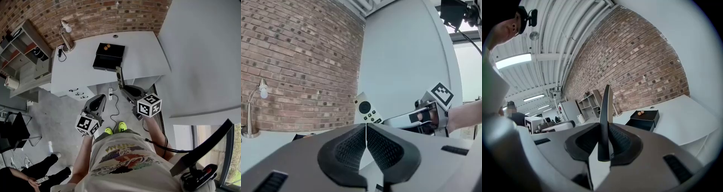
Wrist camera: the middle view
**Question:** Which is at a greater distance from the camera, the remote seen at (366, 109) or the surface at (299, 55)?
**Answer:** the surface at (299, 55)

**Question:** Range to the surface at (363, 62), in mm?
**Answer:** 1186 millimetres

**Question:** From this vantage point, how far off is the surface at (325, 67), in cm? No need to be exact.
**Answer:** 85 centimetres

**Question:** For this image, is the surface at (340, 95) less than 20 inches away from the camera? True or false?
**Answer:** false

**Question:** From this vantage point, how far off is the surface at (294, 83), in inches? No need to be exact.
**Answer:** 25 inches

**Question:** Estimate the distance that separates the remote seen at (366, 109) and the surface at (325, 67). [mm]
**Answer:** 820 millimetres

